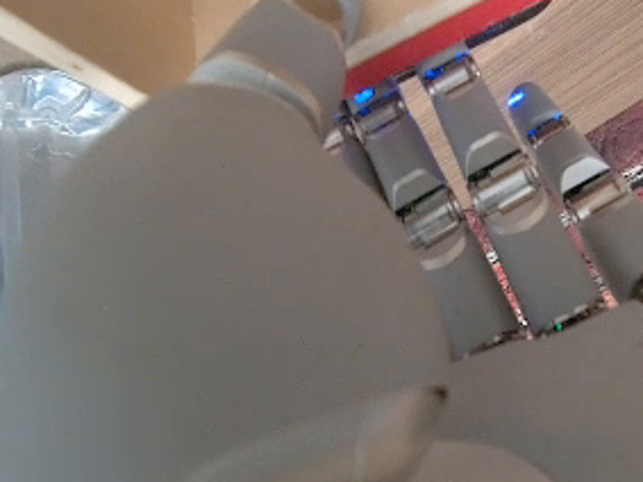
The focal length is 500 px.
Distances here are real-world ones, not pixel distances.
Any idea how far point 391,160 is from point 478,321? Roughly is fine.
47 mm
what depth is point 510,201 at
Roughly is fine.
111 mm
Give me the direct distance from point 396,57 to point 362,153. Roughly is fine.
25 mm
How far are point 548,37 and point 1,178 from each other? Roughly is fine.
301 mm
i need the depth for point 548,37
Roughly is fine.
303 mm
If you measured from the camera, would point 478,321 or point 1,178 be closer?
Point 478,321
